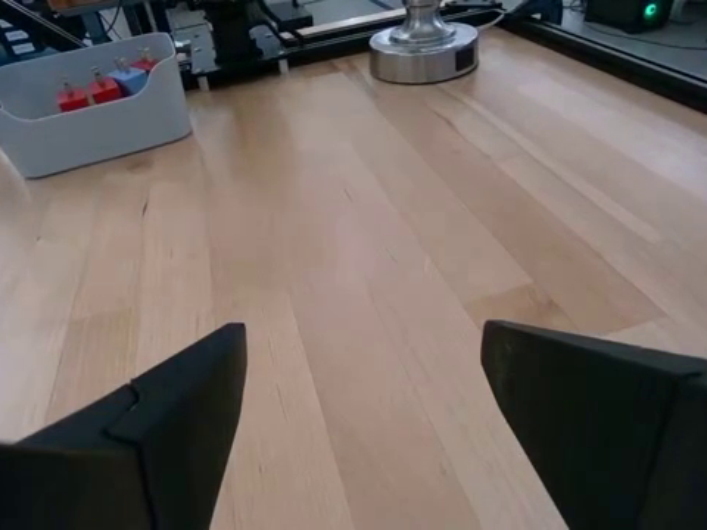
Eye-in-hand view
Prompt: Estimate the distance from the camera to point (430, 429). Use mm. Answer in JSON.
Response: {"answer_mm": 222}

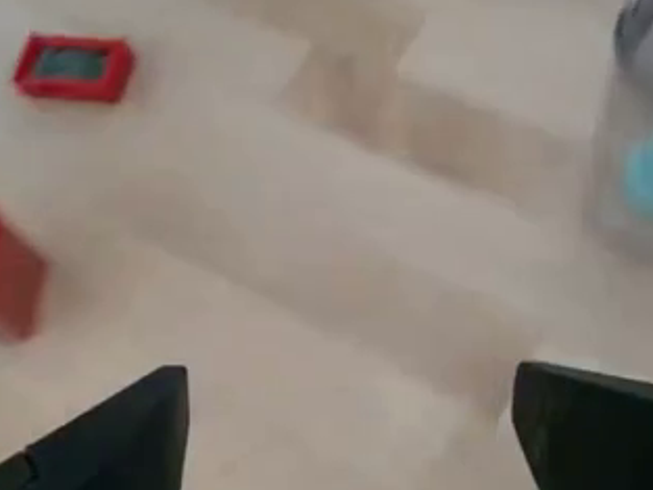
Prompt: Estimate the distance from the camera to point (326, 44). Use mm. Answer in JSON.
Response: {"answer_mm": 377}

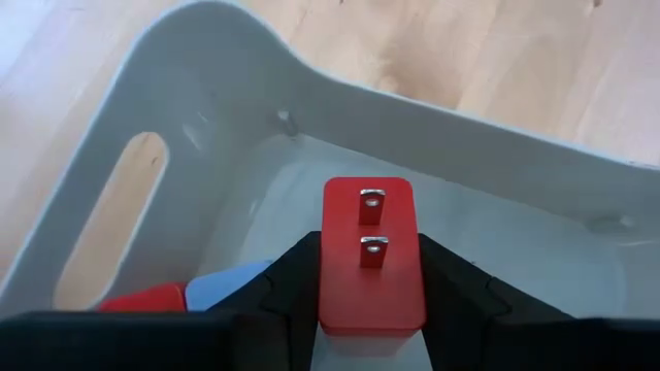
Prompt: Estimate the distance from the camera to point (298, 281). Use mm. Answer in JSON.
Response: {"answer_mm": 71}

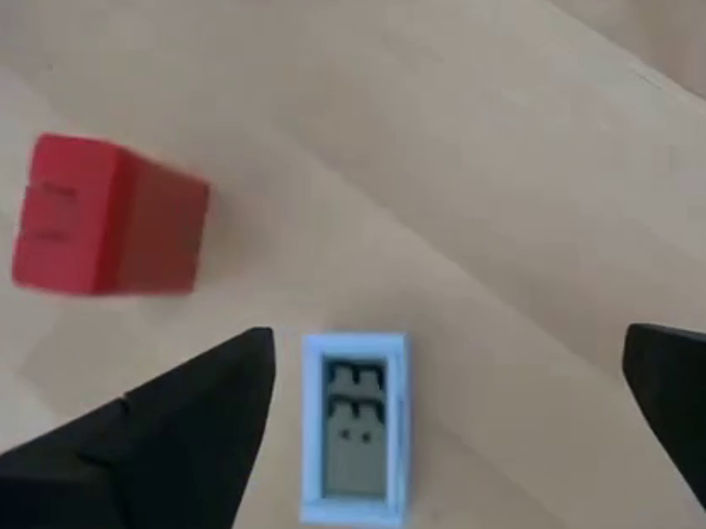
Prompt: Estimate the distance from the camera to point (203, 193). Use mm. Answer in JSON.
Response: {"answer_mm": 210}

